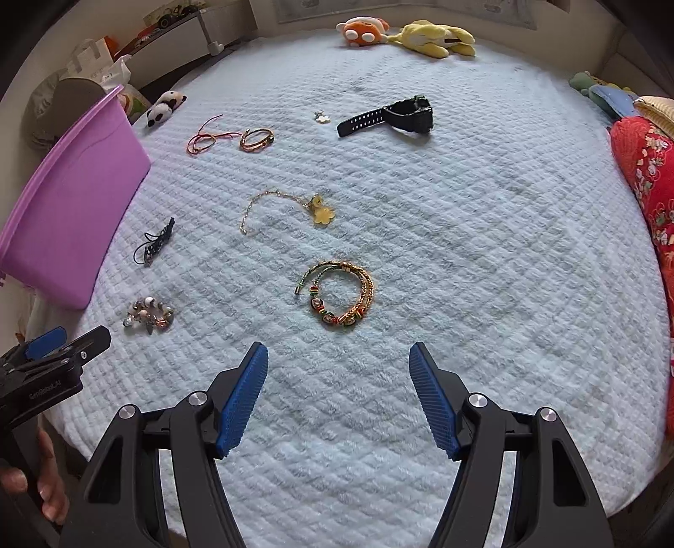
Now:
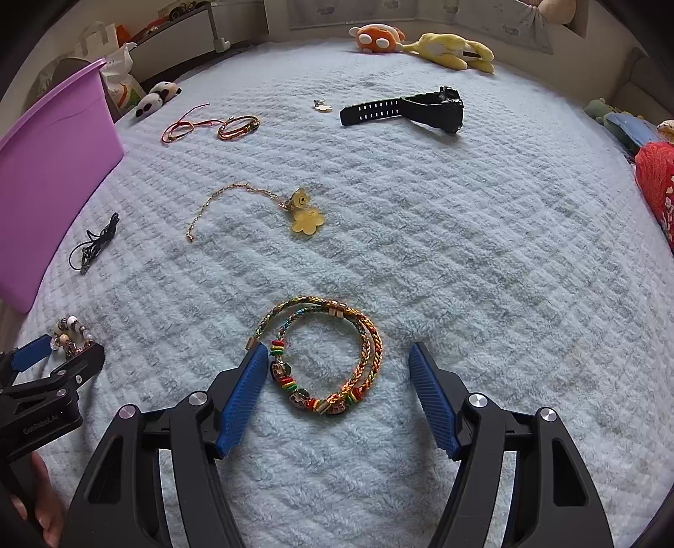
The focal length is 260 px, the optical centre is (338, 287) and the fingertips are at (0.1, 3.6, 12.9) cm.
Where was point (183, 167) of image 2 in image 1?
[219, 176]
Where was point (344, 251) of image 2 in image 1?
[348, 233]
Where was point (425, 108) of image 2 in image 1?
[402, 118]
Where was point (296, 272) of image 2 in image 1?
[320, 248]
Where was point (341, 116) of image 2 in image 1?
[338, 130]
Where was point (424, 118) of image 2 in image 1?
[401, 126]
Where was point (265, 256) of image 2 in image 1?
[299, 240]
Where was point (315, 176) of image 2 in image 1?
[325, 183]
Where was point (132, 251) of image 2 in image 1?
[195, 244]
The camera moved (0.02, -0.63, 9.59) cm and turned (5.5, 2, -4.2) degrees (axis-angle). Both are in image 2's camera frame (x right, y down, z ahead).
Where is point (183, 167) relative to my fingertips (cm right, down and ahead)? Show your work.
In image 1: (219, 176)
Lens distortion: too large to triangulate
Depth ≈ 21.4 cm
Right of the camera ≈ -16.1 cm
Down from the camera ≈ -12.6 cm
From the fingertips = (right, down, depth) - fingertips = (-16.1, -12.6, 21.4) - (0.1, 3.6, 12.9) = (-16.2, -16.2, 8.5) cm
Between the fingers? no
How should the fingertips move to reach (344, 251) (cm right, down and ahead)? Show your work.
In image 1: (348, 233)
Lens distortion: small
With the camera's turn undone = (348, 233) rotated by (-5.5, -2, 4.2) degrees = (342, 259)
Disparity in y = 259 - 251 = 8 px, too small to triangulate
Depth ≈ 14.4 cm
Right of the camera = (x - centre x) × depth / focal length = (344 - 338) × 14.4 / 260 = 0.3 cm
Down from the camera = (y - centre y) × depth / focal length = (251 - 287) × 14.4 / 260 = -2.0 cm
From the fingertips = (right, down, depth) - fingertips = (0.3, -2.0, 14.4) - (0.1, 3.6, 12.9) = (0.2, -5.6, 1.5) cm
Between the fingers? no
